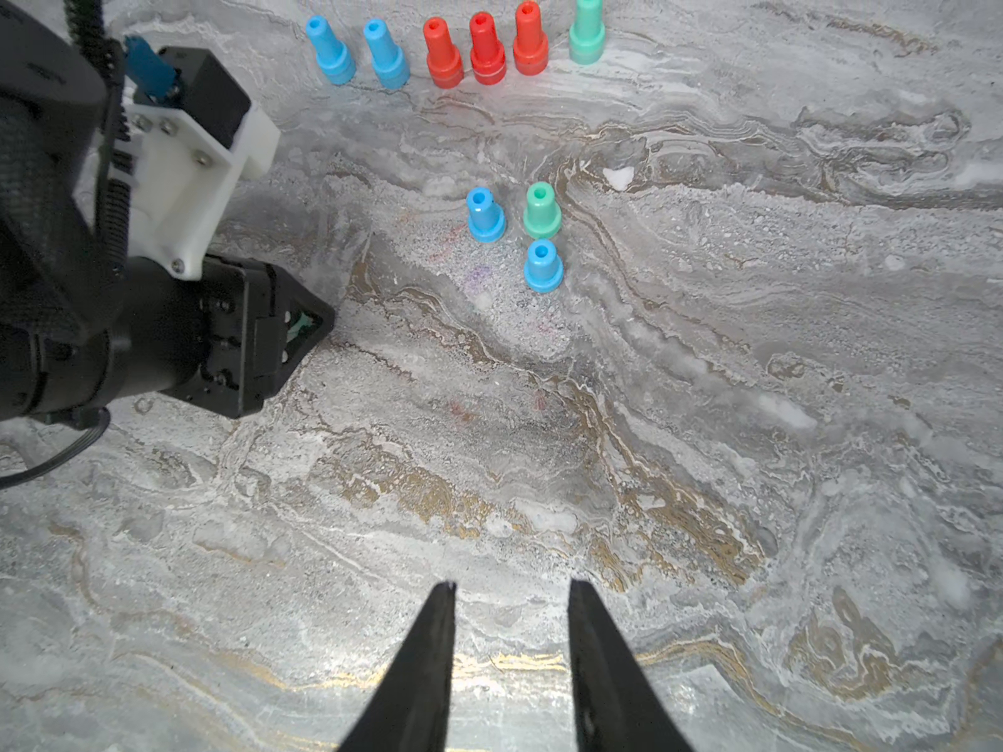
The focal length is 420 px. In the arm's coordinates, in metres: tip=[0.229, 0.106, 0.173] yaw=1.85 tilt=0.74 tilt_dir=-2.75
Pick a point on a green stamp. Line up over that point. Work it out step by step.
Green stamp: pixel (541, 212)
Where the gripper would land: (545, 535)
Error right in the picture ≈ 0.001 m
Error up in the picture ≈ 0.183 m
Picture right, in the arm's axes = (cos(yaw), sin(yaw)) = (cos(1.85), sin(1.85)) = (-0.276, 0.961)
Picture up, in the arm's axes = (-sin(yaw), cos(yaw)) = (-0.961, -0.276)
Move = error right × picture right + error up × picture up = 0.001 × (-0.276, 0.961) + 0.183 × (-0.961, -0.276) = (-0.176, -0.050) m
Target = tip + move = (0.229, 0.106) + (-0.176, -0.050) = (0.053, 0.056) m
Distance to move = √((-0.176)² + (-0.050)²) = 0.183 m
Lined up to begin with (within 0.02 m)? 0.183 ≥ 0.02, so no
